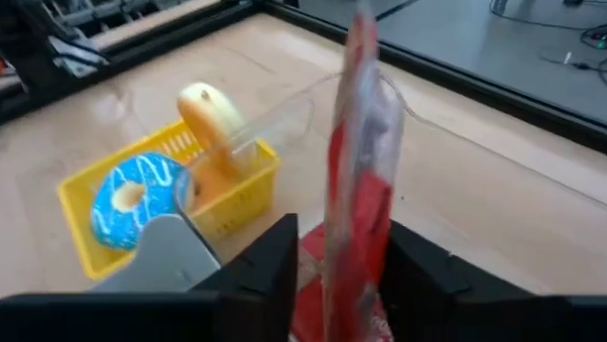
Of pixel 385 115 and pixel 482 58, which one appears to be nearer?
pixel 385 115

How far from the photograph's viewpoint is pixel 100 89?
1.525ft

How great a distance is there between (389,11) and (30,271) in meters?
2.657

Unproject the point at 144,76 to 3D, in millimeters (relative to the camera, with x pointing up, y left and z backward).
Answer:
(140, 236, -477)

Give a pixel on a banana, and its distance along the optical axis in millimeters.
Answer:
(211,138), 241 millimeters

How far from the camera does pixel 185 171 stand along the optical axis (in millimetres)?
255

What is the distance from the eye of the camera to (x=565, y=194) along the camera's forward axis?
0.272m

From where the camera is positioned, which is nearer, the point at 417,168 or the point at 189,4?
the point at 417,168

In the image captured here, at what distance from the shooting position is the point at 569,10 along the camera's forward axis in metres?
2.261

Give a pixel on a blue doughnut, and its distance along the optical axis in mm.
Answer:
(129, 193), 249 mm

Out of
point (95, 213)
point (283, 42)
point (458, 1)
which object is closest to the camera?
point (95, 213)

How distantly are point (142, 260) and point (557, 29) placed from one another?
276.1 centimetres

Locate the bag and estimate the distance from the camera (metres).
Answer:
(359,158), 0.077 metres

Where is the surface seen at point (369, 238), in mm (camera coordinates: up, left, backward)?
(-16, -16, -79)

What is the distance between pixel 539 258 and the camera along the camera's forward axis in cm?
23.8

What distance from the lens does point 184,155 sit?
0.997 ft

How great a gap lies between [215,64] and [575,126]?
44.2 centimetres

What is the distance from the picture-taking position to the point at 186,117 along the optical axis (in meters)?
0.260

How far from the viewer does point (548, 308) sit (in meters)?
0.038

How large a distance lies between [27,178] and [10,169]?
0.033 meters
